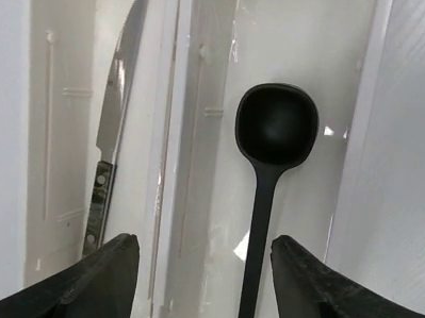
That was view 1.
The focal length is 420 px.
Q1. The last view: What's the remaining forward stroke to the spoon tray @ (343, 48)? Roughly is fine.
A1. 13cm from the fingertips.

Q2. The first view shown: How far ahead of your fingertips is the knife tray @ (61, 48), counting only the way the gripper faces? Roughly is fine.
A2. 15cm.

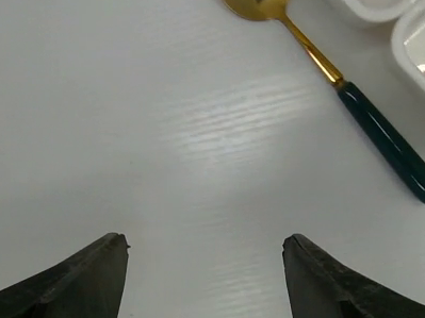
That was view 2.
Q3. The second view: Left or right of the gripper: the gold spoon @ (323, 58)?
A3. Looks like right.

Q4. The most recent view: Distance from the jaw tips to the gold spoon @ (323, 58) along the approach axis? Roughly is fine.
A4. 13cm more.

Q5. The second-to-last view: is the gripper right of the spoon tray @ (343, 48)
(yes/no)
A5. no

